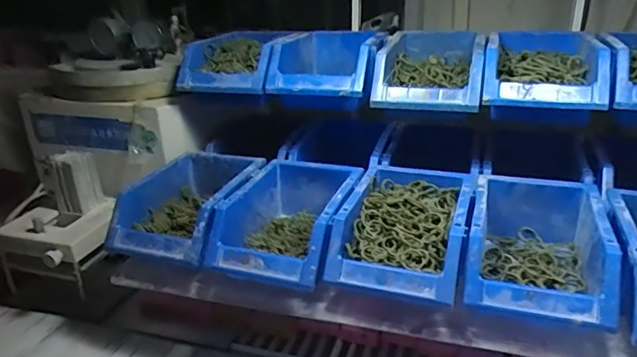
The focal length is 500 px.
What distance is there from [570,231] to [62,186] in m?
0.640

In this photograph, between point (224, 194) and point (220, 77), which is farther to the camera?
point (220, 77)

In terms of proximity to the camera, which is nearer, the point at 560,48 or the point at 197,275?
the point at 197,275

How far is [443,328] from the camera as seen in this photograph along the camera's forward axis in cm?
46.5

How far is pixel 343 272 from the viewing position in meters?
0.482

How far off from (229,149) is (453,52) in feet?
1.225

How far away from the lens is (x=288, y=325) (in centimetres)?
61.1

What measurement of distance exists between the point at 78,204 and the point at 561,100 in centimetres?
61.2

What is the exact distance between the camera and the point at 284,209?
65.0 centimetres

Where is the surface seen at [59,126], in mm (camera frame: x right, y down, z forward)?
(-384, -77, 746)

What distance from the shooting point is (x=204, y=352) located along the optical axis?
588 millimetres

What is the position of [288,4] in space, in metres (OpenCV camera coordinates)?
(-0.070, -0.415, 1.200)

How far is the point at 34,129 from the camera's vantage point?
0.701 m

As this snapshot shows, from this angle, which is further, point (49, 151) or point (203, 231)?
point (49, 151)

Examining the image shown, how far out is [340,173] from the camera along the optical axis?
2.108ft

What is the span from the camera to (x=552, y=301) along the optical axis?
1.407 feet

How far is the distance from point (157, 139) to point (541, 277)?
501 millimetres

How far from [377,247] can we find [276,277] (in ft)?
0.343

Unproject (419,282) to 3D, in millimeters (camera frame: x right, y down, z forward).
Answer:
(92, 95, 457)

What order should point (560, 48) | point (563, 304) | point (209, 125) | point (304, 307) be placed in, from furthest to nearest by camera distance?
point (209, 125)
point (560, 48)
point (304, 307)
point (563, 304)

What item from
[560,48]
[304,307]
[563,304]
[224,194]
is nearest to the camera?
[563,304]

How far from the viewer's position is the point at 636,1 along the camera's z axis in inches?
32.67

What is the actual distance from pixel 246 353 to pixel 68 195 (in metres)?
0.318
